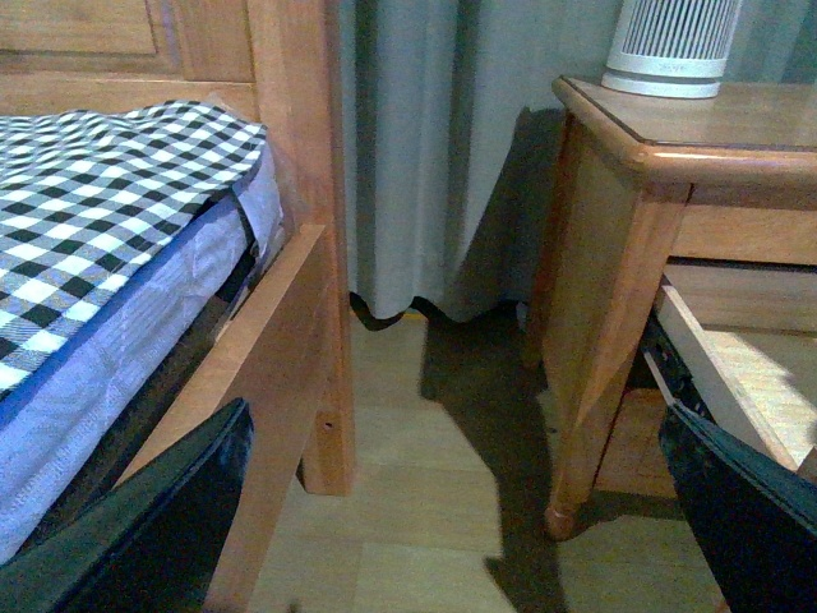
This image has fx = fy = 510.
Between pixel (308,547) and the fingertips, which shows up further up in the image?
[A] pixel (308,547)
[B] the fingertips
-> B
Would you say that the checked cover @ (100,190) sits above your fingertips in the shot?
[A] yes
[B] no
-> A
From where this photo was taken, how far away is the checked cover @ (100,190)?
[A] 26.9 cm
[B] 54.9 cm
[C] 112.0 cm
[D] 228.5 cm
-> A
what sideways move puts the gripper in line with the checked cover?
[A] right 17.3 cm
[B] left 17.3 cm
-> B
